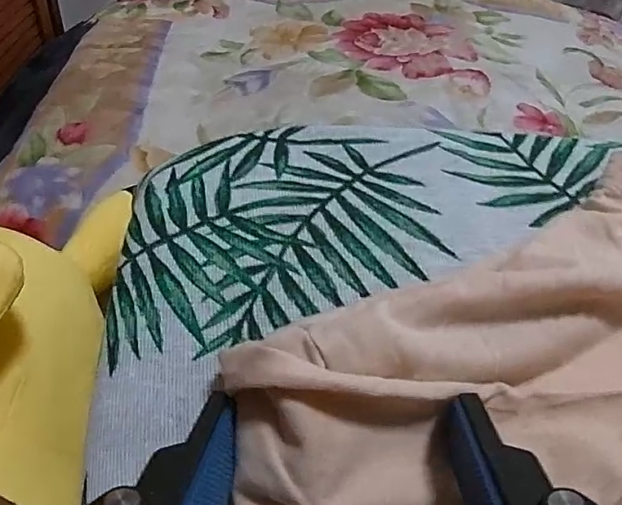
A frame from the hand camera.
Q: Would you say the floral quilt at 357,62 is behind the palm-leaf blanket at 275,225, depth-wise, from the camera's view?
(A) Yes
(B) No
A: A
Q: Tell me how far into the scene the surface at 215,214 sits, measured from the camera.
(A) 37cm
(B) 17cm
A: B
Q: In this image, is the surface at 349,237 over 40cm away from the camera?
(A) No
(B) Yes
A: A
Q: Is the surface at 112,1 at less than 50cm from the camera?
(A) No
(B) Yes
A: A
Q: What is the true 3D distance from the floral quilt at 357,62 to the palm-leaf blanket at 275,225?
(A) 69cm
(B) 33cm
(C) 16cm
(D) 8cm
A: A
